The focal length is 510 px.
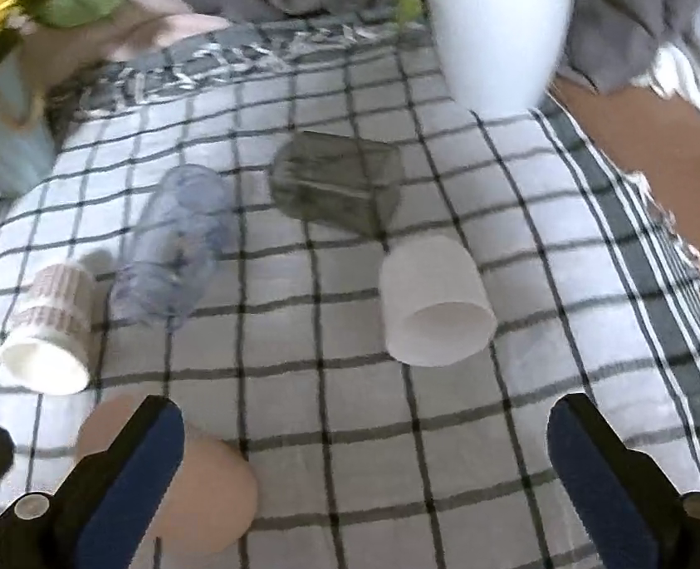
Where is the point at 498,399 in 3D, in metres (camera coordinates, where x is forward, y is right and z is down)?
(0.315, 0.095, 0.075)

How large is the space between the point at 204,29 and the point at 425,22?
0.28 meters

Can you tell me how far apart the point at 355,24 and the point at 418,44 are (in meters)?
0.08

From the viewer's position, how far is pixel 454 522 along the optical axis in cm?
27.4

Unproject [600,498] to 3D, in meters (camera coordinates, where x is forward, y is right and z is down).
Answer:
(0.082, 0.046, 0.041)

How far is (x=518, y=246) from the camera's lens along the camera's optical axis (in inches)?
14.98

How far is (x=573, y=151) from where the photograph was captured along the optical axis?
0.43 m

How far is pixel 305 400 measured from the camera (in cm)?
33.4

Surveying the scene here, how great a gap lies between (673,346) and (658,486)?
11.68 inches

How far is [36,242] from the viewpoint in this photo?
0.46 m

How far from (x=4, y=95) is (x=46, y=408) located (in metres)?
0.32

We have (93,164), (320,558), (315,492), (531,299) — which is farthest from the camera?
(93,164)

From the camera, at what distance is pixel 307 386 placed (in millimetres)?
339

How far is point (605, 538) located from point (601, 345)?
0.28m

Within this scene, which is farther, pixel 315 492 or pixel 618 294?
pixel 618 294

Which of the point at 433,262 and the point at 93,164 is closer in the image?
the point at 433,262

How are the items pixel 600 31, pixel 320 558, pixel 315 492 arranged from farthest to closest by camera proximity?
1. pixel 600 31
2. pixel 315 492
3. pixel 320 558

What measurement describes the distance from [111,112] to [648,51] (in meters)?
0.64

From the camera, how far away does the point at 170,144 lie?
1.700 feet

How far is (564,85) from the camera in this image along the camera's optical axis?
501 millimetres

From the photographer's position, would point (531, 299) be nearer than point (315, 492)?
No

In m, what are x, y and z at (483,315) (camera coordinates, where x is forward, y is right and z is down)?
(0.298, 0.079, 0.019)

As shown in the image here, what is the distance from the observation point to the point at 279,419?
0.33m
